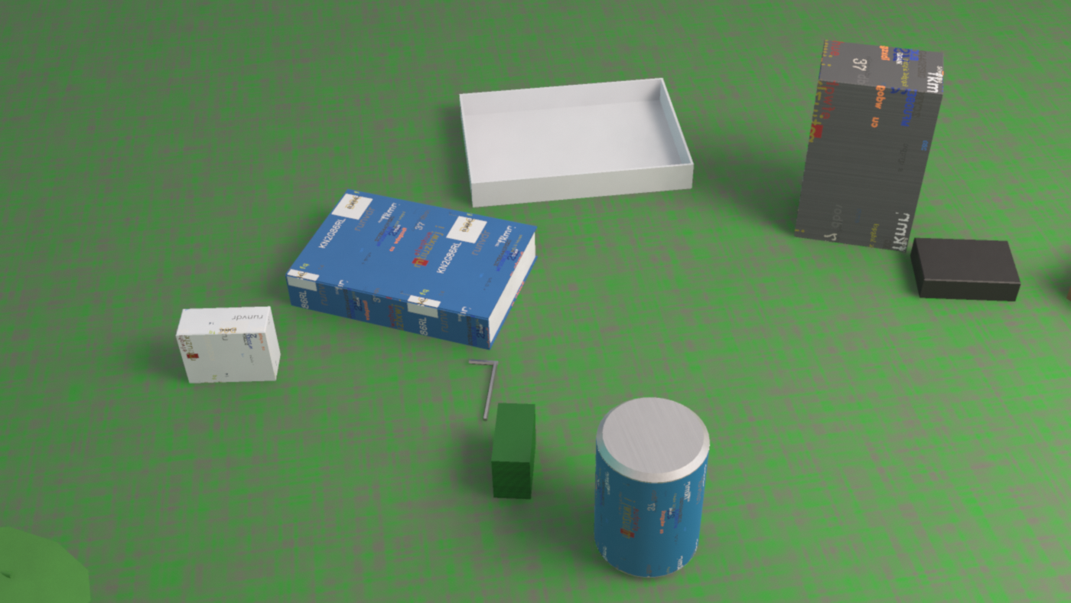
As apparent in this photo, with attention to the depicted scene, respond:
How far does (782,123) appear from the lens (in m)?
1.275

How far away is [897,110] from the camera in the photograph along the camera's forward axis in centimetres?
103.0

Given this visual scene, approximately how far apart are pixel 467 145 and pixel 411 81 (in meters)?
0.174

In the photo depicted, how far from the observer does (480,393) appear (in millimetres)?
1003

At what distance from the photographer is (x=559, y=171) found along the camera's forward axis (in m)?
1.216

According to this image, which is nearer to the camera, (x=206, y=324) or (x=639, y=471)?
(x=639, y=471)

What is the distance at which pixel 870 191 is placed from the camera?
1.088 m

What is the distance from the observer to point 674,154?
1233 millimetres

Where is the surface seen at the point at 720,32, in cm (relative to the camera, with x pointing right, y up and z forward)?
(20.7, 30.1, 140.9)

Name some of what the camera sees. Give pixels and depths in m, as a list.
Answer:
- book [415, 268]: 1.064 m

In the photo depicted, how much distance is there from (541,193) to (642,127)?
154 millimetres

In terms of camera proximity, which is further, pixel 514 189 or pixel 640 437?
pixel 514 189

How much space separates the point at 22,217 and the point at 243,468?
0.405 meters

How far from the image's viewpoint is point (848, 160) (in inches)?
42.24

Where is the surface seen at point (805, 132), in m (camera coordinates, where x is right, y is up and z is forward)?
(0.271, 0.169, 1.262)

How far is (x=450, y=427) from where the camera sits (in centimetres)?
97.7

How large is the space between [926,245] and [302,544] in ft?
1.929

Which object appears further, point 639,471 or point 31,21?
point 31,21
